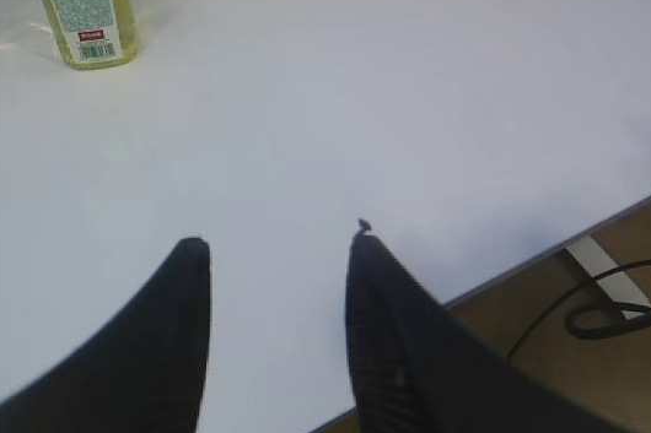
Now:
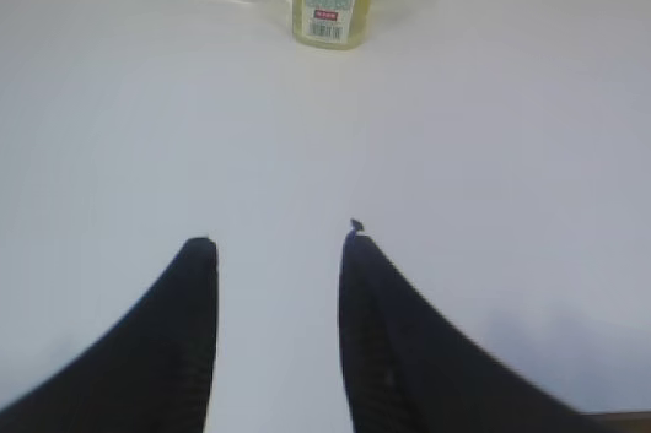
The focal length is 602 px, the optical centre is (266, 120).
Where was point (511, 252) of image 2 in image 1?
[329, 199]
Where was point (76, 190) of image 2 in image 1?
out of view
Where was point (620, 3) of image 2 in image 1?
out of view
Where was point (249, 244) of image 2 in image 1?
[85, 290]
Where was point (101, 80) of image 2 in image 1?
out of view
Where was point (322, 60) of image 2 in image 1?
[104, 81]
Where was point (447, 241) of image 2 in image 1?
[273, 211]
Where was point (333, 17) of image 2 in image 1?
[100, 35]
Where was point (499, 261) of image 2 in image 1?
[321, 212]
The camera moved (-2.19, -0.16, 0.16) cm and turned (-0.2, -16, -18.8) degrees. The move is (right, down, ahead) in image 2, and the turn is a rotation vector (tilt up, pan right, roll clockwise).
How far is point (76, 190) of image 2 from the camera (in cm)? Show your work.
Same point in image 1: out of view, so can't triangulate
Estimated depth ≈ 40.9 cm
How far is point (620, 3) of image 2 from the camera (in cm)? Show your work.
Same point in image 1: out of view, so can't triangulate
Estimated depth ≈ 52.9 cm
